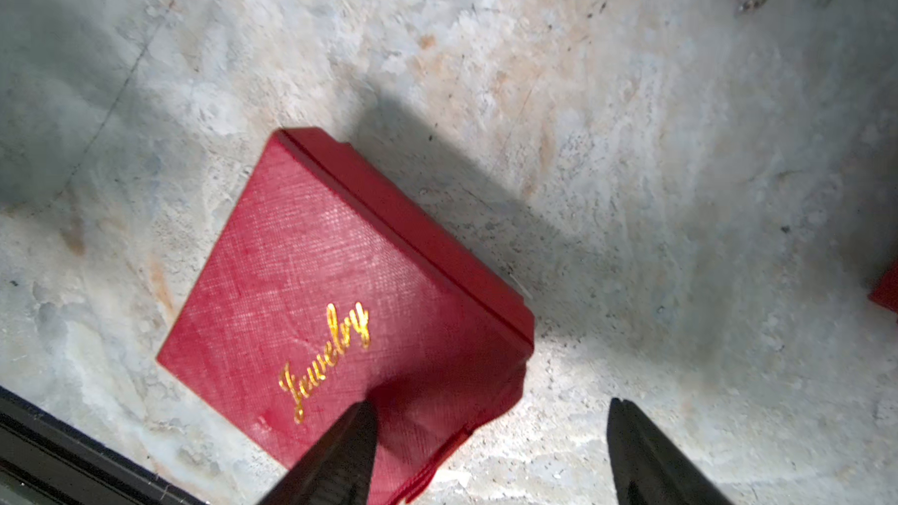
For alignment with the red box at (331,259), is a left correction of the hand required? yes
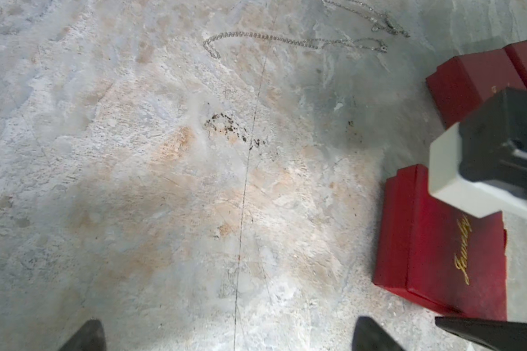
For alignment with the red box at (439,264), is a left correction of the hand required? no
